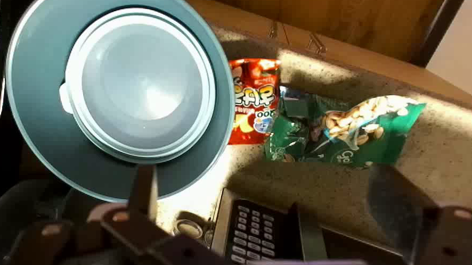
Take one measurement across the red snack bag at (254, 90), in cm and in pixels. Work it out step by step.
Actual size ≈ 12.2 cm
Endpoints: (254, 143), (255, 58)
Size in pixels = √((255 - 254)² + (143 - 58)²) = 85 px
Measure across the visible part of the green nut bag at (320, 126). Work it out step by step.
Actual size ≈ 18.2 cm
Endpoints: (273, 122), (406, 134)
Size in pixels = √((406 - 273)² + (134 - 122)²) = 134 px
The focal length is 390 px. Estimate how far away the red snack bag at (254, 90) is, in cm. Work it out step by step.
Depth = focal length · actual size / size in pixels = 390 · 12.2 / 85 = 56.0 cm
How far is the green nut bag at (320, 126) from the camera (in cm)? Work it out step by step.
Depth = focal length · actual size / size in pixels = 390 · 18.2 / 134 = 53.0 cm
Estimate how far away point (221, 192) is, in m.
0.615
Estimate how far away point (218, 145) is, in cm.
48.4
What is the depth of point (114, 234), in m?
0.108
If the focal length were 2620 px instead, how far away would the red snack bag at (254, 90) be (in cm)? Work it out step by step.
Depth = focal length · actual size / size in pixels = 2620 · 12.2 / 85 = 376.0 cm
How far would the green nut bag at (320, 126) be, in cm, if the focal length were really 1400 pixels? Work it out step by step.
Depth = focal length · actual size / size in pixels = 1400 · 18.2 / 134 = 190.1 cm
